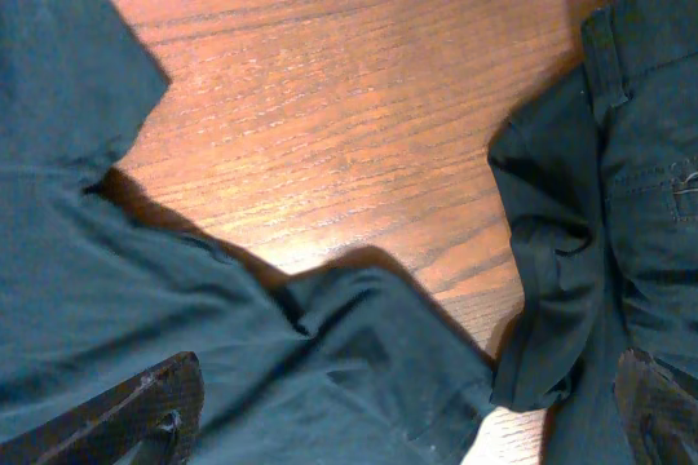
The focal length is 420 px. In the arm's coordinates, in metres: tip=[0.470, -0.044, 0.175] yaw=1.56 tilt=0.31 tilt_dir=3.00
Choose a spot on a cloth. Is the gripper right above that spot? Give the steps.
Cloth: pixel (657, 162)
Where the gripper would land: (394, 251)
Offset right in the picture ≈ 0.139 m
Offset up in the picture ≈ 0.058 m
Picture right, in the arm's axes = (cos(yaw), sin(yaw)) = (cos(1.56), sin(1.56)) = (0.011, 1.000)
Picture up, in the arm's axes = (-sin(yaw), cos(yaw)) = (-1.000, 0.011)
Move = offset right * picture right + offset up * picture up = 0.139 * (0.011, 1.000) + 0.058 * (-1.000, 0.011) = (-0.056, 0.140) m
New position = tip + move = (0.470, -0.044) + (-0.056, 0.140) = (0.414, 0.096) m
Length of the move = sqrt((-0.056)^2 + 0.140^2) = 0.151 m
Lined up (within 0.02 m)? 0.151 >= 0.02, so no
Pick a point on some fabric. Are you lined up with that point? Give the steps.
Fabric: pixel (347, 381)
Where the gripper would land: (394, 251)
Offset right in the picture ≈ -0.032 m
Offset up in the picture ≈ -0.091 m
Picture right, in the arm's axes = (cos(yaw), sin(yaw)) = (cos(1.56), sin(1.56)) = (0.011, 1.000)
Picture up, in the arm's axes = (-sin(yaw), cos(yaw)) = (-1.000, 0.011)
Move = offset right * picture right + offset up * picture up = -0.032 * (0.011, 1.000) + (-0.091) * (-1.000, 0.011) = (0.091, -0.033) m
New position = tip + move = (0.470, -0.044) + (0.091, -0.033) = (0.561, -0.077) m
Length of the move = sqrt(0.091^2 + (-0.033)^2) = 0.097 m
Lined up (within 0.02 m)? 0.097 >= 0.02, so no
